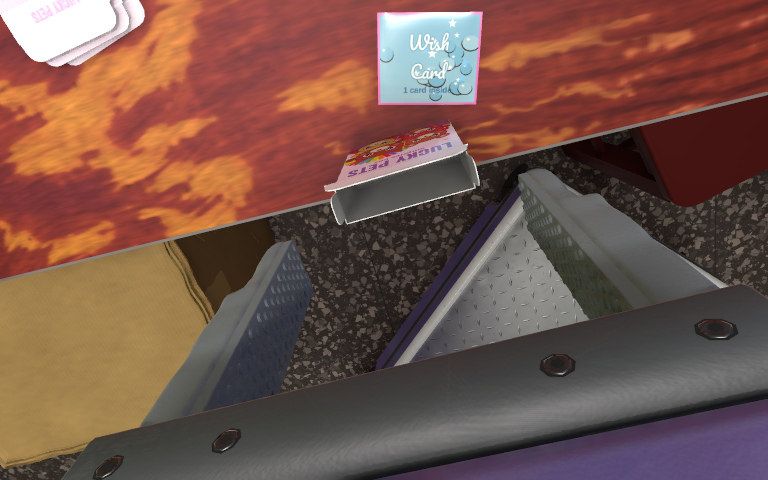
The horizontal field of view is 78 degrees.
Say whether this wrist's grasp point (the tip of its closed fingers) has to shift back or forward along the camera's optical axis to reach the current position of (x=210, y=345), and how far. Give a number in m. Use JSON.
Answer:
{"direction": "back", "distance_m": 0.060}

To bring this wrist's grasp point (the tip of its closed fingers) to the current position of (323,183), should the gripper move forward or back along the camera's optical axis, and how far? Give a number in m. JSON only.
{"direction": "forward", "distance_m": 0.133}

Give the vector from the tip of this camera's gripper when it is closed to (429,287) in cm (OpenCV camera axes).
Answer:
(9.8, 11.5, 94.2)

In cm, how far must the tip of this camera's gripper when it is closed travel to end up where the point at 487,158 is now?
14.5

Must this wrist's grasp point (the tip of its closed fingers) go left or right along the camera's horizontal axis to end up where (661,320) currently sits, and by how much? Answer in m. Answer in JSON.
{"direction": "right", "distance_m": 0.029}

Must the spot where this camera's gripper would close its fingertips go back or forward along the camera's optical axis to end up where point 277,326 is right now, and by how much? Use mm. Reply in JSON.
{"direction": "back", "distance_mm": 36}

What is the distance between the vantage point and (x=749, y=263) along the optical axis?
1.137 meters

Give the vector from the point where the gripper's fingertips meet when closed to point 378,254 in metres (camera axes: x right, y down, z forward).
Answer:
(-0.023, 0.037, 0.970)

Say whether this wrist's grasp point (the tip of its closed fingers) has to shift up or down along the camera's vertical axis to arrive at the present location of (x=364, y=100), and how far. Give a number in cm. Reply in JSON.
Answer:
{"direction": "up", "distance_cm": 8.5}

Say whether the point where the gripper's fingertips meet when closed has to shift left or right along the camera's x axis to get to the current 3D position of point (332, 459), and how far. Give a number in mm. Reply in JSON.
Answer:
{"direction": "left", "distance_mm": 17}

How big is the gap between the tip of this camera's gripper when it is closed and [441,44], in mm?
151

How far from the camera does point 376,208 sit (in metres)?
0.243

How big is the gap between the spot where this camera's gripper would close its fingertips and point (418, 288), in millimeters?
1015

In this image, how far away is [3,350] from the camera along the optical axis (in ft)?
2.708

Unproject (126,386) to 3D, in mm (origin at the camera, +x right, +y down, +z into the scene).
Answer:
(-462, 263, 849)

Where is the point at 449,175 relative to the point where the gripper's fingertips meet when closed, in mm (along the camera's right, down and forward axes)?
(25, -33, 71)

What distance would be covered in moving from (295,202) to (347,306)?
2.997 feet

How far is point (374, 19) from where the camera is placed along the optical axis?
0.278m

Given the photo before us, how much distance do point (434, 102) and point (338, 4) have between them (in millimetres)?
80

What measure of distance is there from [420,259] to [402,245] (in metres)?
0.058
